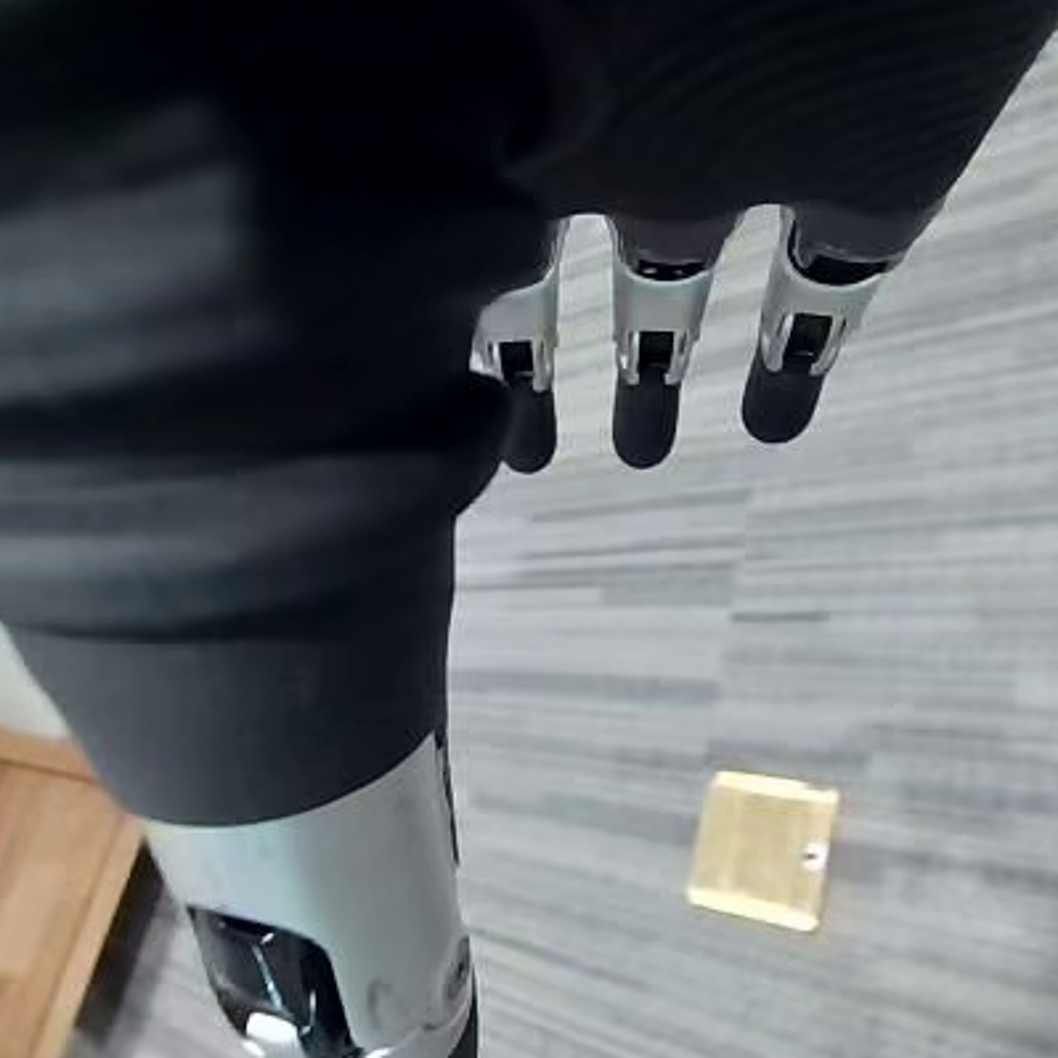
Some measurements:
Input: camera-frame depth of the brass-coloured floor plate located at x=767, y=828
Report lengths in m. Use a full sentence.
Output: The distance from the camera to the brass-coloured floor plate located at x=767, y=828 is 0.672 m.
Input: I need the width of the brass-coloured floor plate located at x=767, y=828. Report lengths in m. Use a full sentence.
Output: Width-wise, the brass-coloured floor plate located at x=767, y=828 comes in at 0.107 m.
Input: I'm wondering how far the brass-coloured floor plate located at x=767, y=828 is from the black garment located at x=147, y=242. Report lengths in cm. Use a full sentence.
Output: The distance separating the black garment located at x=147, y=242 and the brass-coloured floor plate located at x=767, y=828 is roughly 68.9 cm.
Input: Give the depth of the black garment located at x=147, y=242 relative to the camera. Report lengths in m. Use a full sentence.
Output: The z-distance from the camera to the black garment located at x=147, y=242 is 0.042 m.
